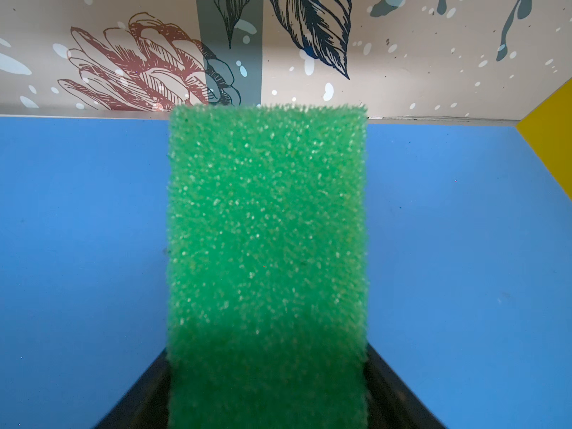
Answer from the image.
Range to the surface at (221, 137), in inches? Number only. 3.0
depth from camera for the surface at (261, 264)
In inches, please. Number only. 3.0
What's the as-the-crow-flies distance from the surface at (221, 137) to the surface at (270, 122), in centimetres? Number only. 1.7
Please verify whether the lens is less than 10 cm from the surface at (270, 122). Yes
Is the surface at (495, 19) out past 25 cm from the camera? Yes
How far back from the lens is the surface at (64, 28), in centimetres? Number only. 28.2
